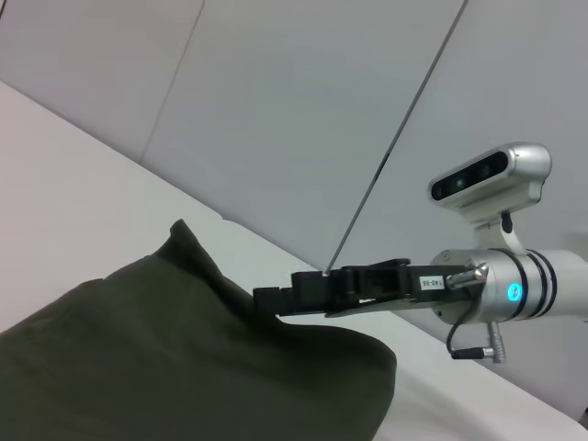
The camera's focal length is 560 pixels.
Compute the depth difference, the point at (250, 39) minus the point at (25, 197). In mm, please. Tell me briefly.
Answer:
279 mm behind.
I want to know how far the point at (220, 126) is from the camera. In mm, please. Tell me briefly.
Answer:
Its depth is about 891 mm.
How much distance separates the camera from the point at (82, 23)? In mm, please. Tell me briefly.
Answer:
967 mm, roughly.
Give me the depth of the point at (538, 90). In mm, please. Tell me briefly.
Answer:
That's 729 mm.
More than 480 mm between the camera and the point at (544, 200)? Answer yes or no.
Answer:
Yes.
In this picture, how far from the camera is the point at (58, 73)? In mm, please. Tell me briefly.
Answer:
Somewhere near 992 mm.
